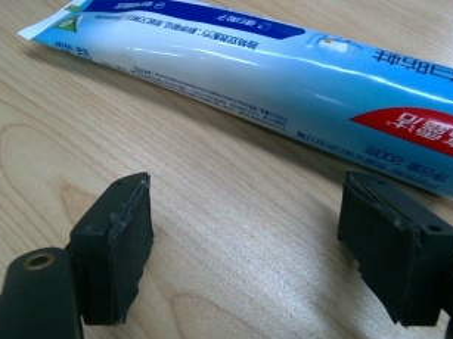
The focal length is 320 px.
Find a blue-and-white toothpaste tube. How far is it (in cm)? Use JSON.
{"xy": [419, 120], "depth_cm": 9.1}
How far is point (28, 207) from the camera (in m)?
0.114
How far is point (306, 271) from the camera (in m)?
0.101
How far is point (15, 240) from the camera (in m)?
0.108
